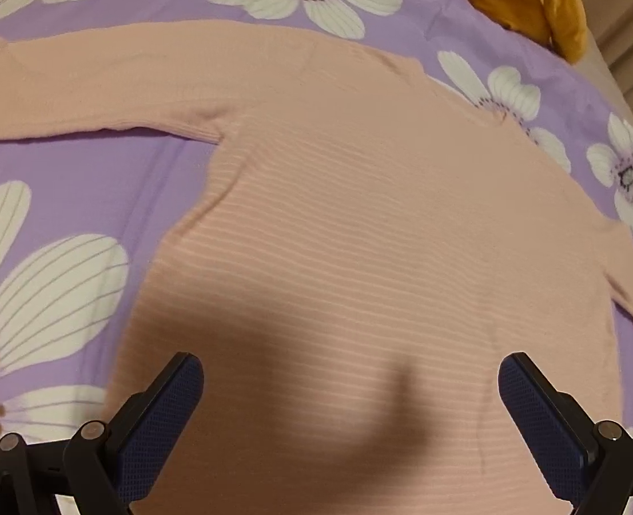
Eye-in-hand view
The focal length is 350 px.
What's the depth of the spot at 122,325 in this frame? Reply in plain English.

About 4.4 inches.

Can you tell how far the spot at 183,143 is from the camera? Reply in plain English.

The spot at 183,143 sits about 6.3 inches away.

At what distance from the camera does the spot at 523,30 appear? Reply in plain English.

About 13.3 inches from the camera.

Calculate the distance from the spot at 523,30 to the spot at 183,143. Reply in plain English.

Estimated: 17.7 inches.

